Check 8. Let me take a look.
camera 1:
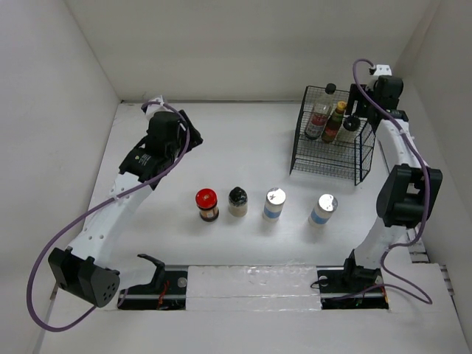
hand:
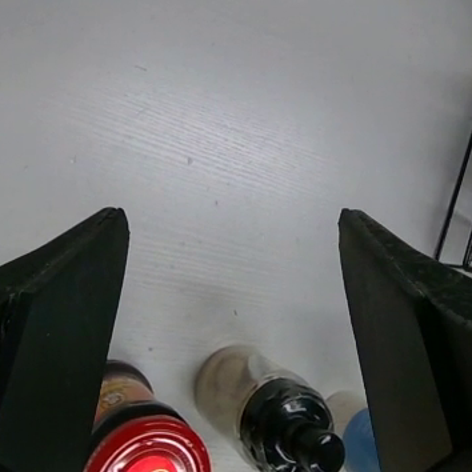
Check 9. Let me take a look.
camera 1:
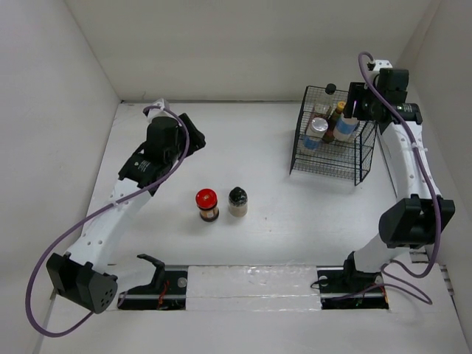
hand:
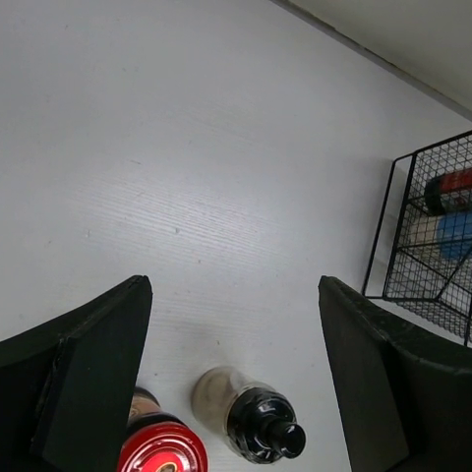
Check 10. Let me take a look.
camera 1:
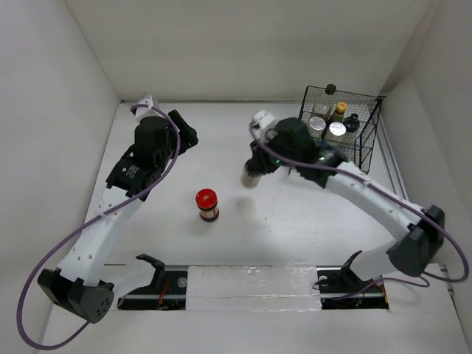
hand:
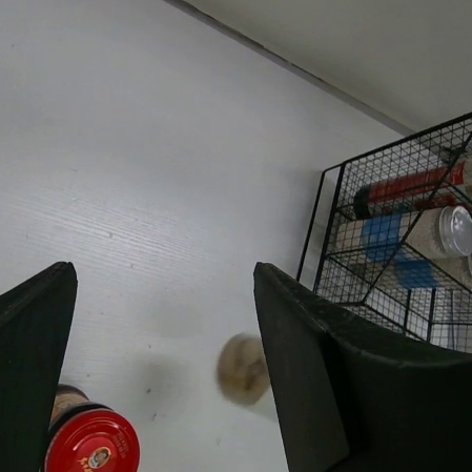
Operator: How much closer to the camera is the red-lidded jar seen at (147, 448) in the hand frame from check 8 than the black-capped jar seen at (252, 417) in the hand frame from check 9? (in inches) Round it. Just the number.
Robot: 2
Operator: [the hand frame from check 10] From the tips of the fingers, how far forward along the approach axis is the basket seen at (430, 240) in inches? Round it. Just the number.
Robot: 8
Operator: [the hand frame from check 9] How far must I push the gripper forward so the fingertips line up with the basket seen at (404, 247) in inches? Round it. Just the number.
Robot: 9
